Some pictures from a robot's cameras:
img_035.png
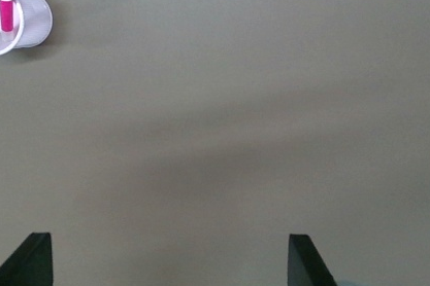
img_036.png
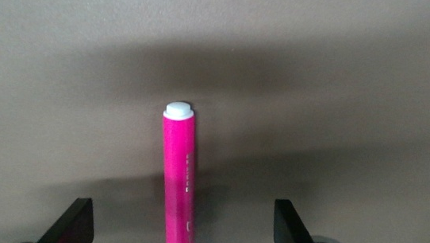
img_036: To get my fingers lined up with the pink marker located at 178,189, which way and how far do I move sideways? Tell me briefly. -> Just about 3 millimeters to the left.
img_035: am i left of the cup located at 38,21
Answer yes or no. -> No
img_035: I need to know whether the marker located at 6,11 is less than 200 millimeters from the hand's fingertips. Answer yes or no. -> No
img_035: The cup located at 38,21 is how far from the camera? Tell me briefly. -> That's 520 millimeters.
